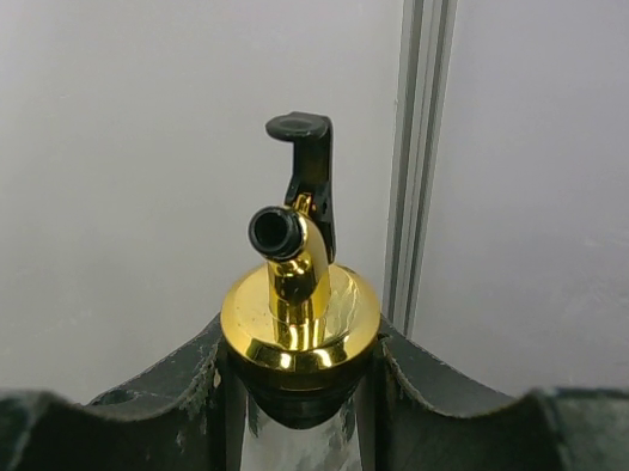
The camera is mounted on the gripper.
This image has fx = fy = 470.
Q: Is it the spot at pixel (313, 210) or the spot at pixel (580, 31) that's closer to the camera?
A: spot at pixel (313, 210)
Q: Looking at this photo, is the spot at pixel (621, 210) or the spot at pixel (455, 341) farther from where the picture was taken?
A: spot at pixel (455, 341)
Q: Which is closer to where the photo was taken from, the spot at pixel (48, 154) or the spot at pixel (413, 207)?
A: spot at pixel (48, 154)
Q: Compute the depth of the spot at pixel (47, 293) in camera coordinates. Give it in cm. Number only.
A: 30.1
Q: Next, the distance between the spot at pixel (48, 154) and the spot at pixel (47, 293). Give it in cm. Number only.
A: 9.4
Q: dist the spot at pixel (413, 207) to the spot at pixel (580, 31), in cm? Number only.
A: 20.7
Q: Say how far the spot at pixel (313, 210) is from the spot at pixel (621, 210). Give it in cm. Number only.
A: 33.1
